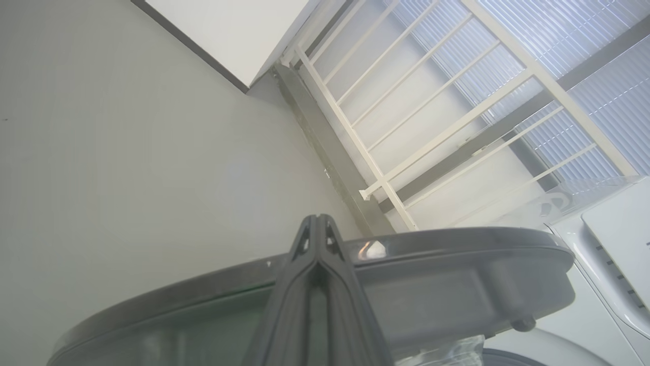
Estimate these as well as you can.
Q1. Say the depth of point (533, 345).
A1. ~33.2 centimetres.

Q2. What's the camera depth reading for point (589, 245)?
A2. ~30.6 centimetres.

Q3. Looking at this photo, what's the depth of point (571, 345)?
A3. ~30.2 centimetres.

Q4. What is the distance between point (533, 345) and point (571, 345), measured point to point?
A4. ~4.4 centimetres.

